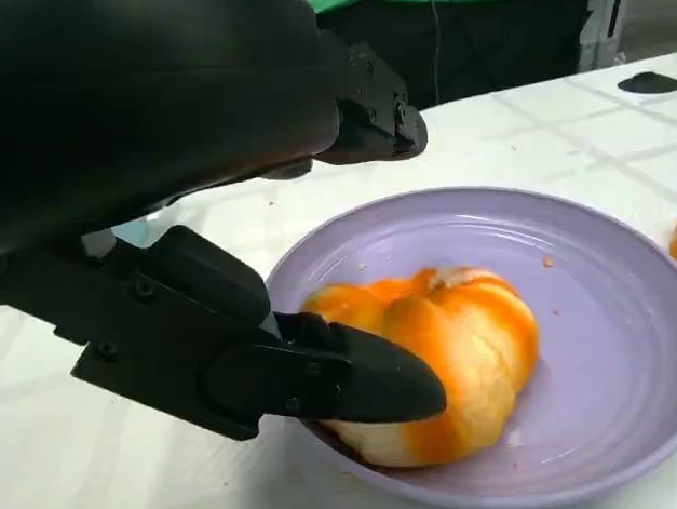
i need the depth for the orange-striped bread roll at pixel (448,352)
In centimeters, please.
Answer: 14.5
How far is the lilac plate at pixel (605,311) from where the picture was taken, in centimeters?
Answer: 20.1
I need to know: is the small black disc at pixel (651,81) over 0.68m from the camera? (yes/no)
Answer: No
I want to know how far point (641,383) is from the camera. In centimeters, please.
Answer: 16.4
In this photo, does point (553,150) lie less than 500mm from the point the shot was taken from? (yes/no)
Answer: Yes
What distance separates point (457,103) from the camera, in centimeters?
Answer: 49.6
